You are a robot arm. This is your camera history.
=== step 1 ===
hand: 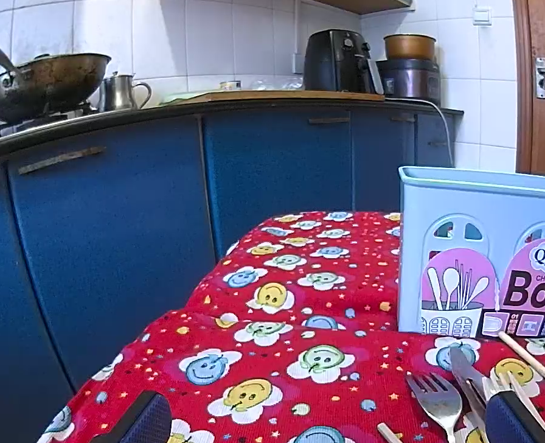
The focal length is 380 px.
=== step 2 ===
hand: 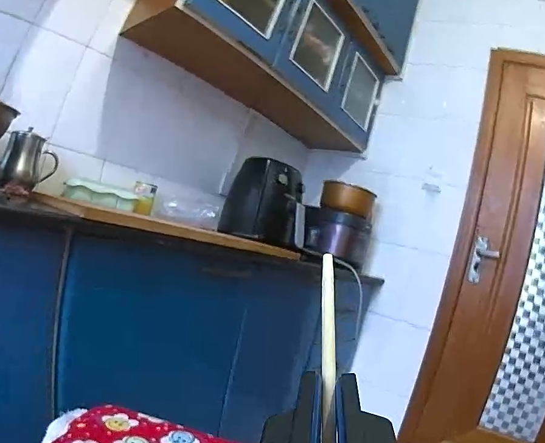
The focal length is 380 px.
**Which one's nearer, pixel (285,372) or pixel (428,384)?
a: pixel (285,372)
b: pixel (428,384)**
a

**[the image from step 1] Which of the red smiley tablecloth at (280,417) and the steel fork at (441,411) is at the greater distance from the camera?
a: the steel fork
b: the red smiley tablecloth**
b

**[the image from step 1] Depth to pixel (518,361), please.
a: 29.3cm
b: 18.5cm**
b

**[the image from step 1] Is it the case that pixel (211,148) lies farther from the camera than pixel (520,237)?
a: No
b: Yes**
b

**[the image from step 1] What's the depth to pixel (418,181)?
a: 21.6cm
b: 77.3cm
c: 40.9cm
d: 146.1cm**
a

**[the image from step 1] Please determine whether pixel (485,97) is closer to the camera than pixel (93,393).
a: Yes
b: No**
b

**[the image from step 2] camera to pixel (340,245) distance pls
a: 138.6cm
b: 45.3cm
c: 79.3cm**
a

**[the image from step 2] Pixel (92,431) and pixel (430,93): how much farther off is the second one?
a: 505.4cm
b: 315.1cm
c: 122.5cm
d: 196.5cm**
c

